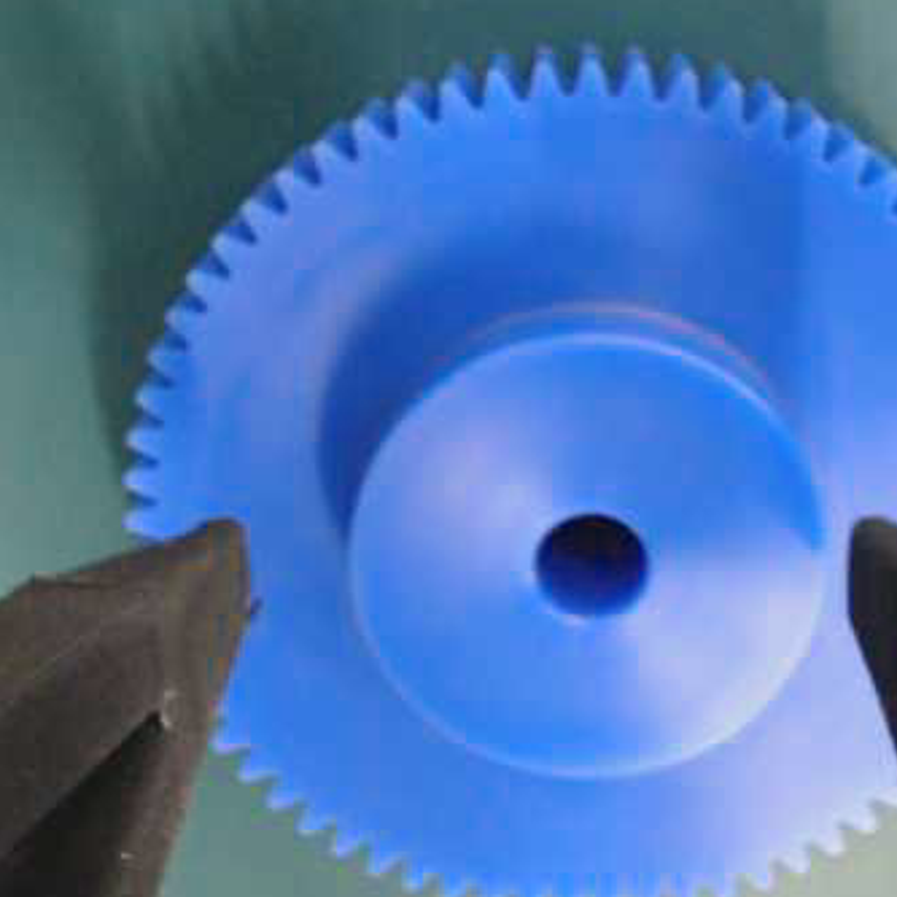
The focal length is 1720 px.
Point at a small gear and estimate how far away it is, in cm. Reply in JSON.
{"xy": [588, 472], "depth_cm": 17.8}
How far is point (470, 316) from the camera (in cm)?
18.0
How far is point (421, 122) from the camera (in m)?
0.176
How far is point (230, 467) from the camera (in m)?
0.187
